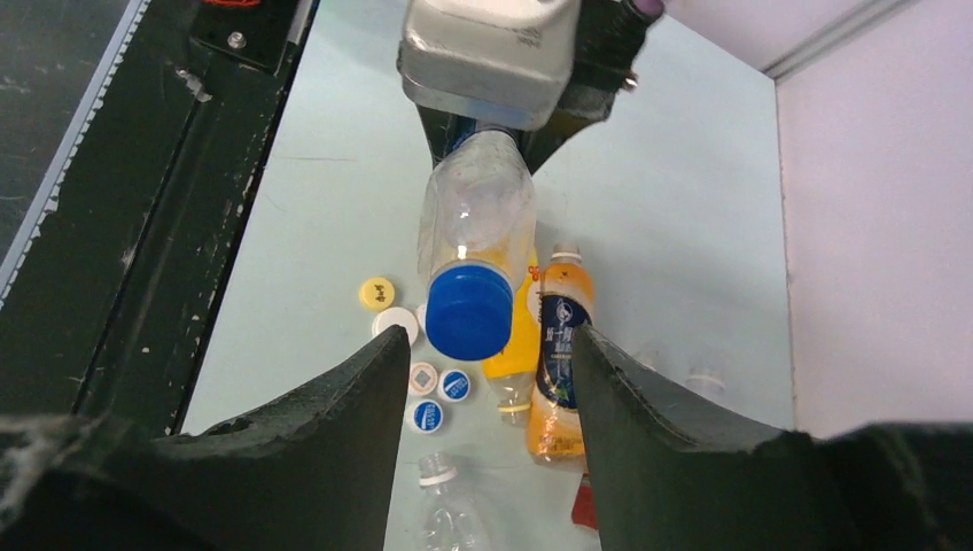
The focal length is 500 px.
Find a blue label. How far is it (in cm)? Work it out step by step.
Location: (562, 312)
Opposite edges: (559, 406), (566, 296)
Size in the image = sqrt((566 - 559)**2 + (406 - 296)**2) = 110 px
Real size ~ 10.1 cm
Depth = focal length * real size / size in the image = 500 * 10.1 / 110 = 45.9 cm
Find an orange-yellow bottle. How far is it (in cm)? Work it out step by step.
Location: (555, 444)
Opposite edges: (554, 462), (568, 243)
Size in the image = sqrt((568 - 554)**2 + (462 - 243)**2) = 219 px
Real size ~ 20.9 cm
Depth = focal length * real size / size in the image = 500 * 20.9 / 219 = 47.7 cm
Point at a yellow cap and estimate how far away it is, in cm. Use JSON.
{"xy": [376, 293], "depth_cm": 43.8}
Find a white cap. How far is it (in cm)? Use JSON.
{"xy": [454, 379], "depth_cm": 44.6}
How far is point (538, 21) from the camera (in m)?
0.115
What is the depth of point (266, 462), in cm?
5.8
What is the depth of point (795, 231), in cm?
75.8
